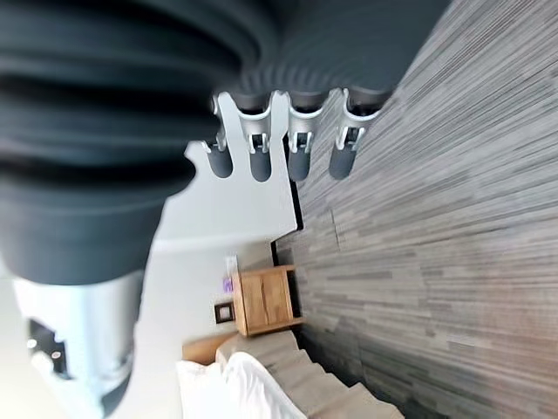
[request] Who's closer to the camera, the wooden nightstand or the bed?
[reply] the bed
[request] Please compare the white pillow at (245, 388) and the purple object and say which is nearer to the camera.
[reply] the white pillow
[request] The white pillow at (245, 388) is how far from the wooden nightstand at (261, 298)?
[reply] 68.2 centimetres
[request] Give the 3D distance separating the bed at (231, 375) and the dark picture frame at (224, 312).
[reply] 73.2 centimetres
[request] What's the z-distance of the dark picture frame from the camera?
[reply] 191.9 centimetres
